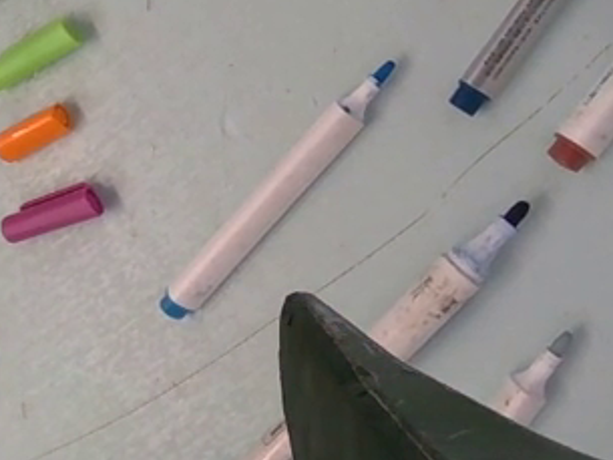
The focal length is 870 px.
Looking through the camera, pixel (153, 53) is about 12.1in away.
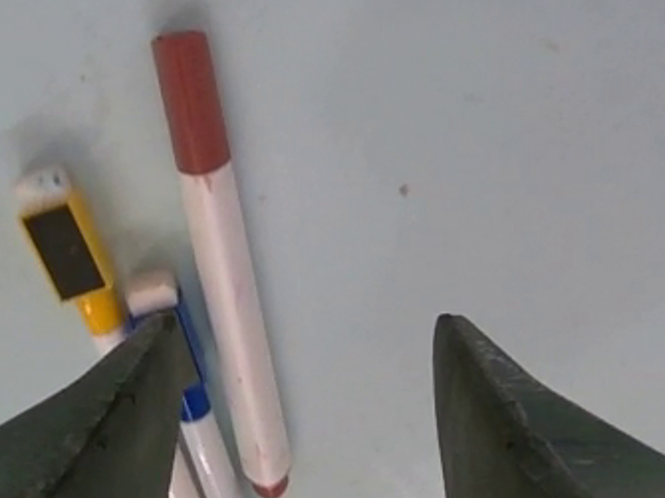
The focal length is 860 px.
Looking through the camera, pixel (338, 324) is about 8.7in away.
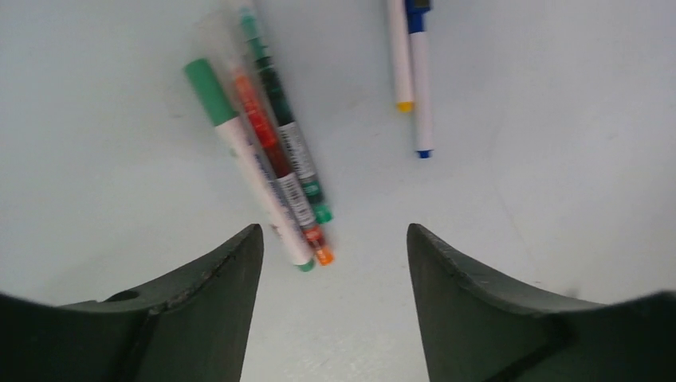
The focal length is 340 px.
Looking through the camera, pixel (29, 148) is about 6.0in away.
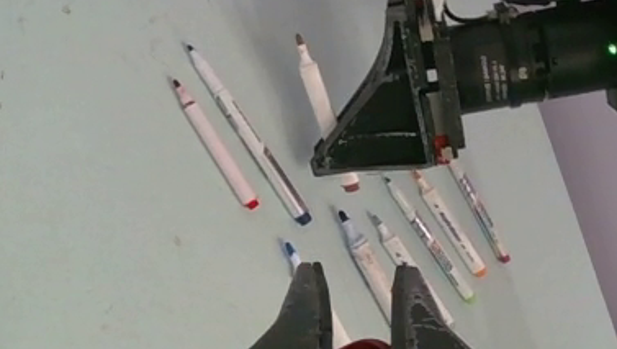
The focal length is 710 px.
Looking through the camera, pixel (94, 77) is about 15.2in away.
